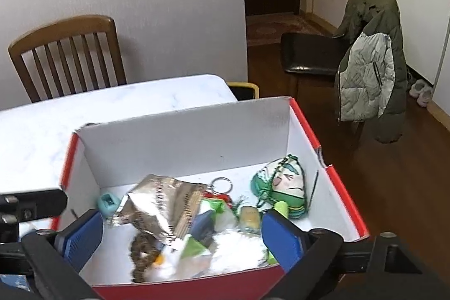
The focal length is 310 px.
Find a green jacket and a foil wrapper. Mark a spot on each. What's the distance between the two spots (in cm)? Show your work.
Green jacket: at (370, 82), depth ~ 108.3 cm
Foil wrapper: at (161, 207), depth ~ 32.5 cm
Gap in the image plane ~ 83.3 cm
Depth gap = 108.3 - 32.5 = 75.8 cm
Total distance = sqrt(gap in the image plane**2 + depth gap**2) = sqrt(83.3**2 + 75.8**2) = 112.6 cm
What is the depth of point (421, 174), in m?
1.217
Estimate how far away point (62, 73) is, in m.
1.223
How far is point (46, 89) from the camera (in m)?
1.204
